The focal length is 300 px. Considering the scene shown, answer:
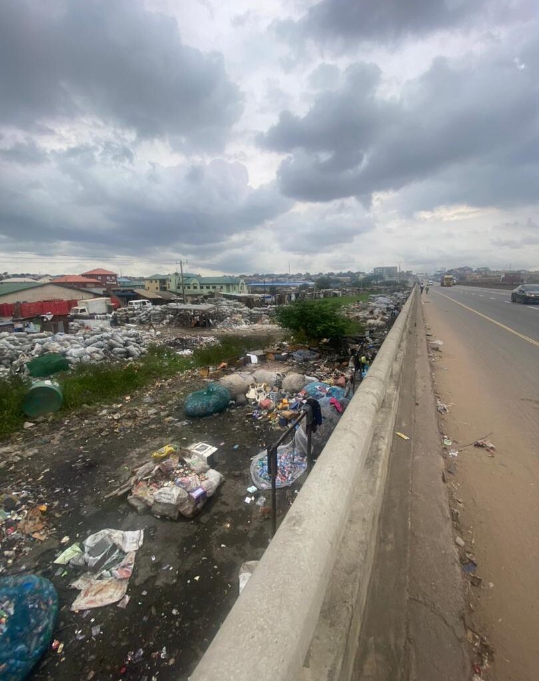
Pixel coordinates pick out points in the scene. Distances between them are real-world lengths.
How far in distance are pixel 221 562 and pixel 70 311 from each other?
27885 millimetres

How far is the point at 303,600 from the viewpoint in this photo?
843 mm

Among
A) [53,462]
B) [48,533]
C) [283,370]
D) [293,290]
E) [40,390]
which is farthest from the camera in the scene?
[293,290]

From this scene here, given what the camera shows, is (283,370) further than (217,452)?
Yes

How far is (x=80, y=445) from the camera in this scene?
4797 millimetres

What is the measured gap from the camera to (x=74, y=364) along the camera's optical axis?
9.54 m

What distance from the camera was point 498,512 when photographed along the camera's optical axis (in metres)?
2.43

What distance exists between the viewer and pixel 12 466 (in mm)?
4293

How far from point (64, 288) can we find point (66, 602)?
3907cm

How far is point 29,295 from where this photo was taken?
31641mm

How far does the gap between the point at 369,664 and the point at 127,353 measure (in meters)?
11.5

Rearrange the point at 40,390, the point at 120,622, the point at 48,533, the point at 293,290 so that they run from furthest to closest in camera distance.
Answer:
the point at 293,290 → the point at 40,390 → the point at 48,533 → the point at 120,622

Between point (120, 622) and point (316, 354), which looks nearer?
point (120, 622)

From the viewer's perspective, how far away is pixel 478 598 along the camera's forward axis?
68.7 inches

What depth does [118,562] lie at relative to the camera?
2693mm

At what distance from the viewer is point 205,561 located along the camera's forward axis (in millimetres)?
2668

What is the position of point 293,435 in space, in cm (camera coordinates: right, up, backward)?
(35, -140, -439)

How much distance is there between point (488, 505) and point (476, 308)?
17975mm

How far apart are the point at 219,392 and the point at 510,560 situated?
15.1ft

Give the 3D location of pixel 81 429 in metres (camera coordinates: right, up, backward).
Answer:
(-3.35, -1.59, -5.34)

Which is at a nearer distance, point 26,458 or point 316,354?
point 26,458

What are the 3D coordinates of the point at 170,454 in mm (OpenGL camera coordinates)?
(-1329, -1535, -4039)

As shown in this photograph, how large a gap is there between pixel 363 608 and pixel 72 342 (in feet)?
43.9
